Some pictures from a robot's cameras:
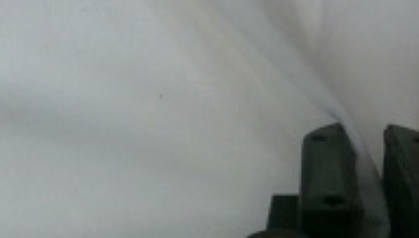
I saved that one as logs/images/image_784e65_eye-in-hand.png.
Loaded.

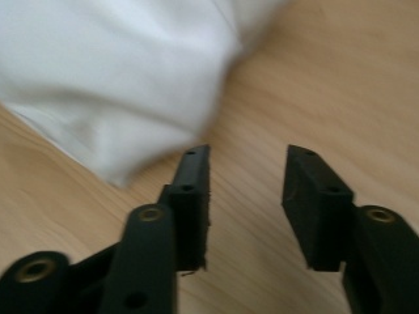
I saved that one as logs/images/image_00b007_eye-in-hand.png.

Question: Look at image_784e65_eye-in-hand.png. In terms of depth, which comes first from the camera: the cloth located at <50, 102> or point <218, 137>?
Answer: I'd say point <218, 137>.

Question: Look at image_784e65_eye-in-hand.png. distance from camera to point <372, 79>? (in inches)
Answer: Around 4.3 in.

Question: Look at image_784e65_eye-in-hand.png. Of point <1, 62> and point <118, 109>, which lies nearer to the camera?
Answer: Looks like point <118, 109>.

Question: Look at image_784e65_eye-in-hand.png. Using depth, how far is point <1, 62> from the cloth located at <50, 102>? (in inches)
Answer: I'd say 0.9 in.

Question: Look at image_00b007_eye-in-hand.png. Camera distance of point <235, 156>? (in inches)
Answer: About 6.5 in.

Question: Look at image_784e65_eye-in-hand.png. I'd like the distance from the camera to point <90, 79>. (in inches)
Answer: 5.4 in.

